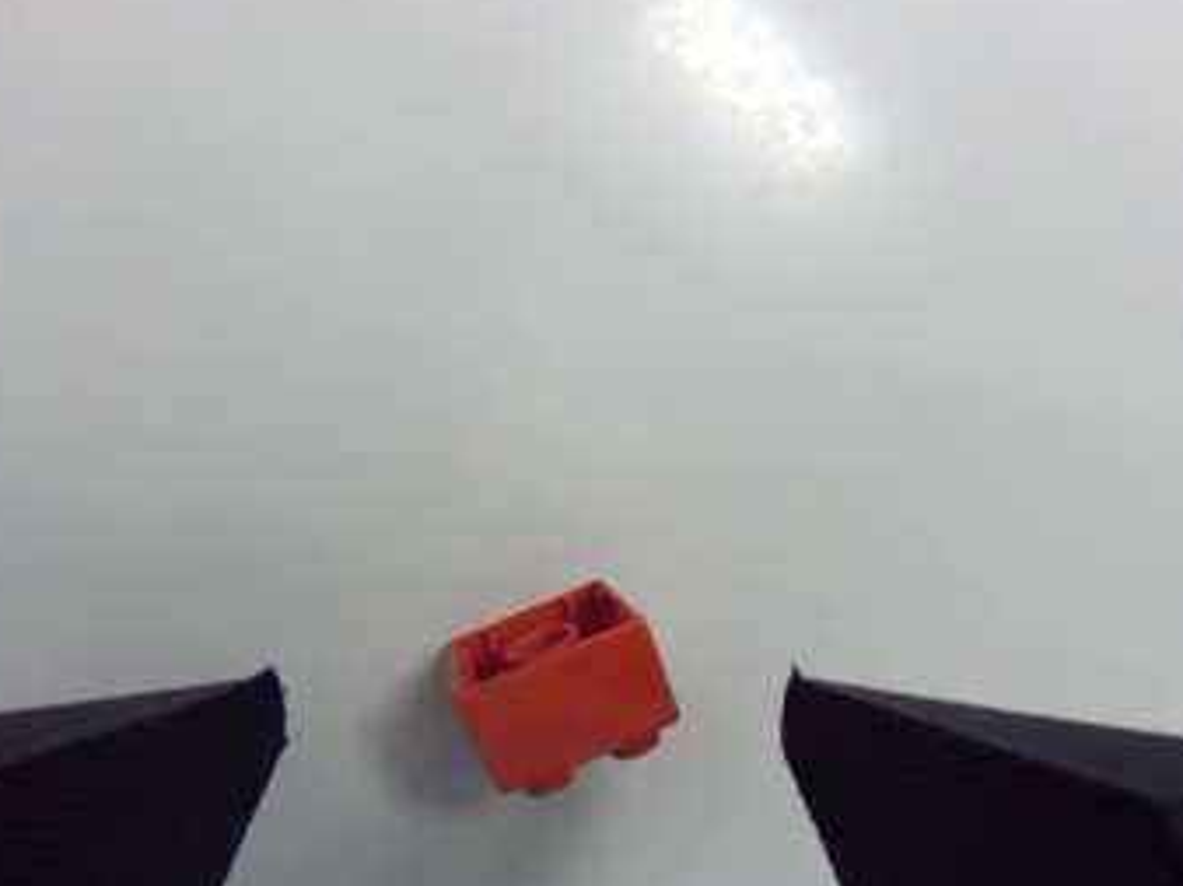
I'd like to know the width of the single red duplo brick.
That'd be about 0.032 meters.
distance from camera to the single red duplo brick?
Roughly 0.119 meters from the viewpoint.
